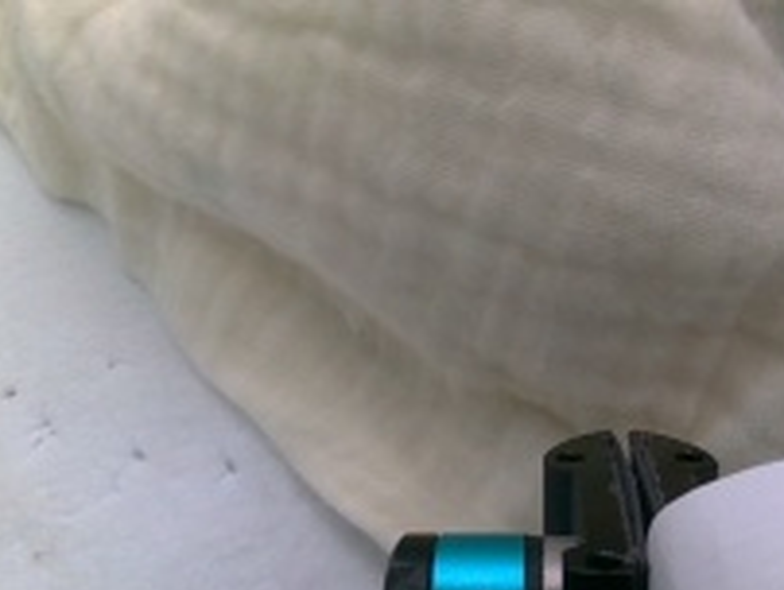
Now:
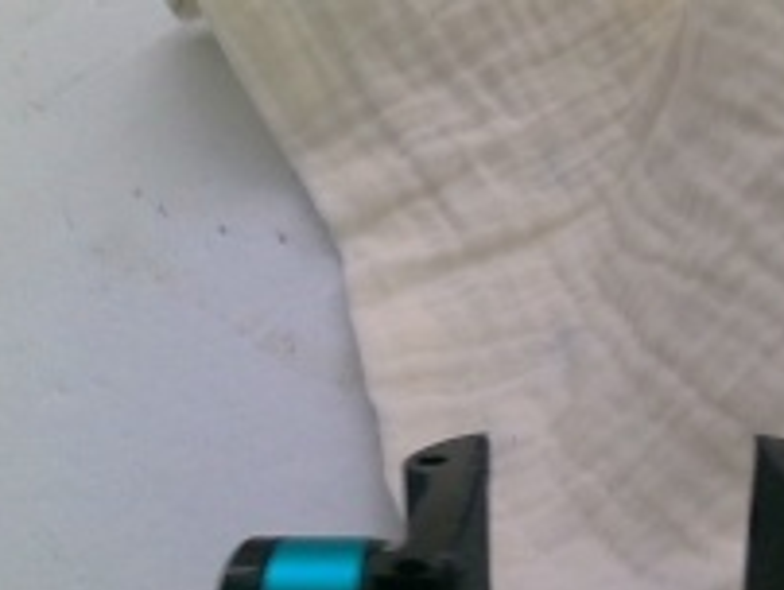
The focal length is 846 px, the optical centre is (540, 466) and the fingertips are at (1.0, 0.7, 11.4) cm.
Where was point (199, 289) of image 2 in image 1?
[101, 573]
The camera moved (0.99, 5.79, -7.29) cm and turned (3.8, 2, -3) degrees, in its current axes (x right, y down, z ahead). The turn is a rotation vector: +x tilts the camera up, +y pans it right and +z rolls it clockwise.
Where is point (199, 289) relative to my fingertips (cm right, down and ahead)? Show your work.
In image 1: (101, 573)
Lens distortion: small
Corrected for the turn = (101, 573) rotated by (-3.8, -2, 3) degrees = (52, 608)
Shift in y = 608 - 289 = 319 px
Pixels from centre = 608 - 466 = 142 px
Depth = (focal length * move down - pixels from centre * move ahead) / shift = (846 * 5.79 - 142 * (-7.29)) / 319 = (4898.34 - (-1035.18)) / 319 = 5933.52 / 319 = 18.6 cm
Right of the camera = (x - centre x) * depth / focal length = (199 - 540) * 18.6 / 846 = -7.5 cm
Down from the camera = (y - centre y) * depth / focal length = (289 - 466) * 18.6 / 846 = -3.9 cm
Offset = (right, down, depth) - fingertips = (-7.5, -3.9, 18.6) - (1.0, 0.7, 11.4) = (-8.5, -4.6, 7.2) cm
Between the fingers? no
